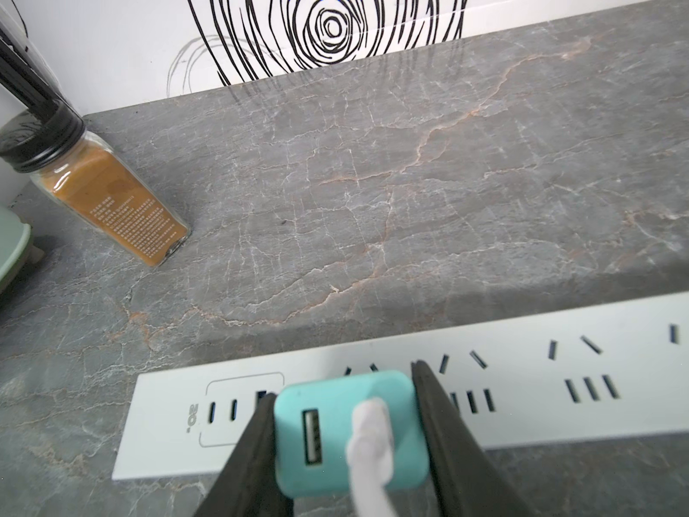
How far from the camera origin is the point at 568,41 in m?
0.271

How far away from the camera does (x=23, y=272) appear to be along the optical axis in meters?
0.258

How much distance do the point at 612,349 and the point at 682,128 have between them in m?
0.187

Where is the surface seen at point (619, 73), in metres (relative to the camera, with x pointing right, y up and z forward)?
(0.227, 0.143, 0.240)

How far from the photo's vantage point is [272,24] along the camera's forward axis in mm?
352

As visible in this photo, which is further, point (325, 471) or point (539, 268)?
point (539, 268)

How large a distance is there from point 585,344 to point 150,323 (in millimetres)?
251

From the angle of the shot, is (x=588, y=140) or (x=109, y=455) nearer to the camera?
(x=109, y=455)

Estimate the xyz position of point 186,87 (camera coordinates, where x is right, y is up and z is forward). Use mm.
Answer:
(-222, 225, 405)

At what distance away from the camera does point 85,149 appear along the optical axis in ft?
0.577

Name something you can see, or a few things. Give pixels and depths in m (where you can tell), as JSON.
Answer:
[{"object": "teal charger", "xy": [328, 474], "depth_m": 0.067}, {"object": "white cable", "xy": [366, 443]}, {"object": "power strip", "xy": [561, 380], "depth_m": 0.119}]

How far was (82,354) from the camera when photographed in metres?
0.197

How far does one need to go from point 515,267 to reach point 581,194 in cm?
7.1

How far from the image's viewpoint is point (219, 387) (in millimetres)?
137

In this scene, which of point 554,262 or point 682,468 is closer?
point 682,468

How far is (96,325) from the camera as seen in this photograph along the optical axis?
210 millimetres

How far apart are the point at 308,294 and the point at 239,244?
79 millimetres

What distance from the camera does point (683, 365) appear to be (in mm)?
111
